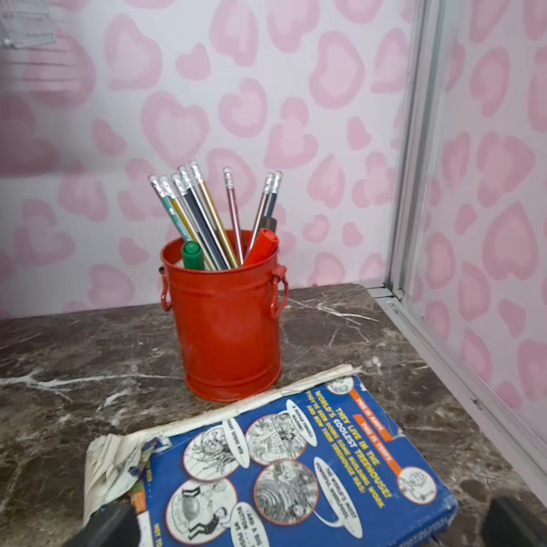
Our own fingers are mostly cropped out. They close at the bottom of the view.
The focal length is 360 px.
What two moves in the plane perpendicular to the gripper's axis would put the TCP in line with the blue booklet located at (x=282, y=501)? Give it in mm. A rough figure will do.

Move the gripper 18 mm to the left and 92 mm down.

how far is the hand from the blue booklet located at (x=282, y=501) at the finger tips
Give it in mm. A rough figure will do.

My estimate: 122 mm.

